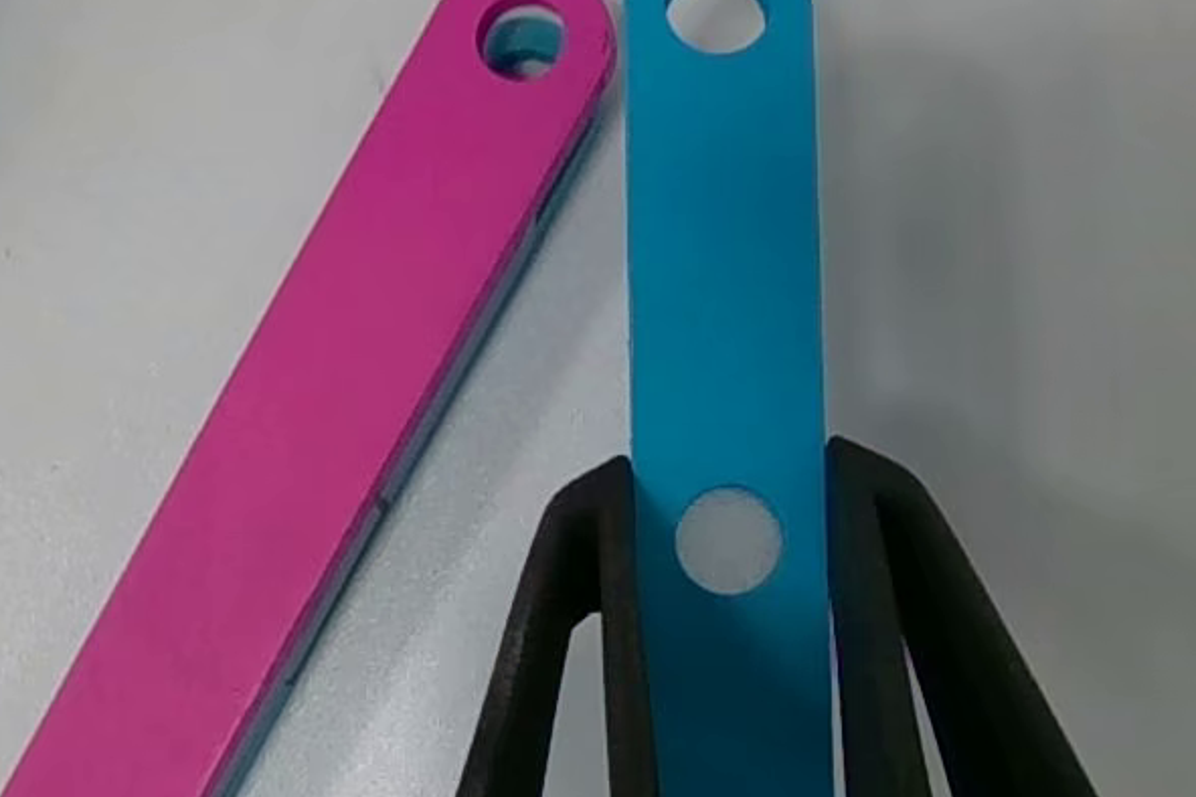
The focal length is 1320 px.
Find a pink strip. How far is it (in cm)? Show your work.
Pixel: (276, 500)
Opposite edges: (190, 448), (362, 543)
Size in pixels = √((362 - 190)² + (543 - 448)²) = 196 px
Actual size ≈ 2.1 cm
Depth = focal length × actual size / size in pixels = 1320 × 2.1 / 196 = 14.1 cm
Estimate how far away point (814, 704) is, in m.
0.13
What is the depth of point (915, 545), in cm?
11.9
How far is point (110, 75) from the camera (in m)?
0.15
